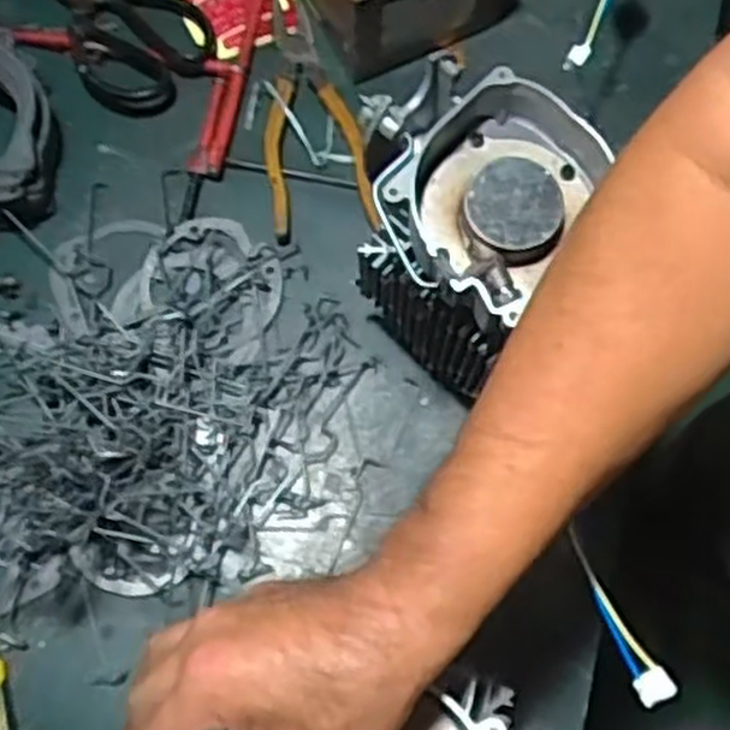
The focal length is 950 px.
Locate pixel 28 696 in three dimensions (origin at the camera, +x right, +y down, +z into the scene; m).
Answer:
(-0.212, 0.209, 0.609)

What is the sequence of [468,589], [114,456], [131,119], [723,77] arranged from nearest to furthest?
[723,77]
[468,589]
[114,456]
[131,119]

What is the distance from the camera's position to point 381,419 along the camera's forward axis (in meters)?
0.66

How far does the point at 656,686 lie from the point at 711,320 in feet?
0.74

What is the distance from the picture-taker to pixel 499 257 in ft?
1.62

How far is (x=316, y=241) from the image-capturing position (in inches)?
27.49

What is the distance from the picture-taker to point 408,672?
37.1 centimetres

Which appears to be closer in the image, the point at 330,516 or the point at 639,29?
the point at 330,516

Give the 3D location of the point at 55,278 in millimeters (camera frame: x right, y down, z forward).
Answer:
(-221, -62, 683)

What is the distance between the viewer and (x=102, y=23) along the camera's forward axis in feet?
2.42

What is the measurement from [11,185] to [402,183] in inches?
12.10

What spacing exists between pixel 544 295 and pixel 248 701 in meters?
0.19

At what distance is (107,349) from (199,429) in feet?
0.28

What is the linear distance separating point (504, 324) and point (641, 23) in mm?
415

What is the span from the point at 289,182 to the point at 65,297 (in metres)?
0.18

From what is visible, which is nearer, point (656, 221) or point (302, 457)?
point (656, 221)

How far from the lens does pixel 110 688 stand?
0.61 m

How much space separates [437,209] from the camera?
0.51 m

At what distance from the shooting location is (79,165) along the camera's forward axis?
71.3 cm

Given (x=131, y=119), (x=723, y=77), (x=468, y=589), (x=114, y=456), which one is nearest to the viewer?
(x=723, y=77)

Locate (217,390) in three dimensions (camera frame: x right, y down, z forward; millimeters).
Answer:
(-102, 17, 655)

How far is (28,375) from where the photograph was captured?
2.042ft
